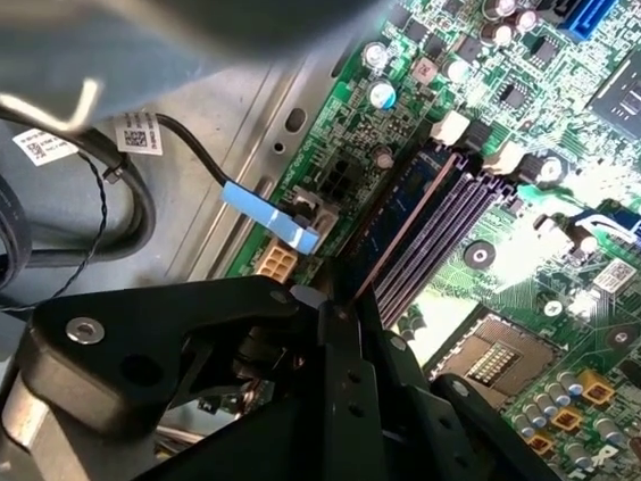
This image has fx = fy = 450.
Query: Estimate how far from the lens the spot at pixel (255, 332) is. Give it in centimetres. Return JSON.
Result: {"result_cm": 9.9}
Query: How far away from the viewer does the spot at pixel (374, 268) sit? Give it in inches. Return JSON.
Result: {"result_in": 5.3}
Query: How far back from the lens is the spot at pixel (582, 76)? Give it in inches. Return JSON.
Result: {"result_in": 5.7}
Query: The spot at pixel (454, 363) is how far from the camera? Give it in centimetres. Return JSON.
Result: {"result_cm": 20.4}
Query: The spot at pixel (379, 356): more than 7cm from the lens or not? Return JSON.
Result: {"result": true}
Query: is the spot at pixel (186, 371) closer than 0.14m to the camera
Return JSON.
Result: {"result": true}
